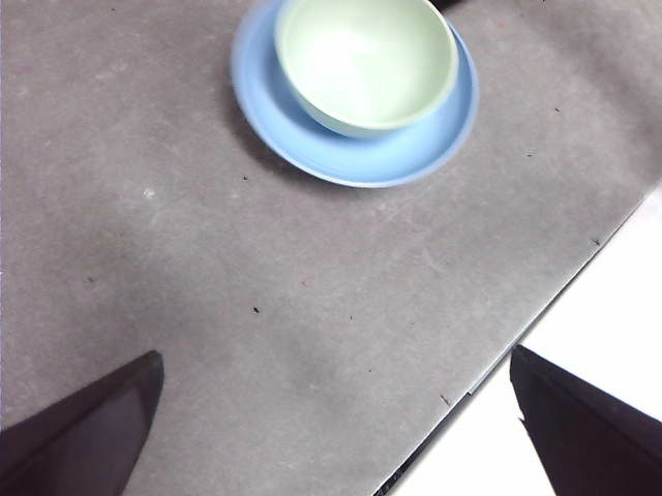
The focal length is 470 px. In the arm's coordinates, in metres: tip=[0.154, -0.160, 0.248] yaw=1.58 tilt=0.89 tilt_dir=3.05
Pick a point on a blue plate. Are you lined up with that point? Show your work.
Blue plate: at (331, 155)
Spot straight below the gripper: (300, 461)
Offset right in the image ≈ 0.016 m
Offset up in the image ≈ 0.255 m
Image right, in the arm's axes = (cos(yaw), sin(yaw)) = (cos(1.58), sin(1.58)) = (-0.009, 1.000)
Image up, in the arm's axes = (-sin(yaw), cos(yaw)) = (-1.000, -0.009)
Move = offset right × image right + offset up × image up = 0.016 × (-0.009, 1.000) + 0.255 × (-1.000, -0.009) = (-0.255, 0.014) m
New position = tip + move = (0.154, -0.160) + (-0.255, 0.014) = (-0.101, -0.146) m
Length of the move = √((-0.255)² + 0.014²) = 0.255 m
Lined up (within 0.02 m)? 0.255 ≥ 0.02, so no
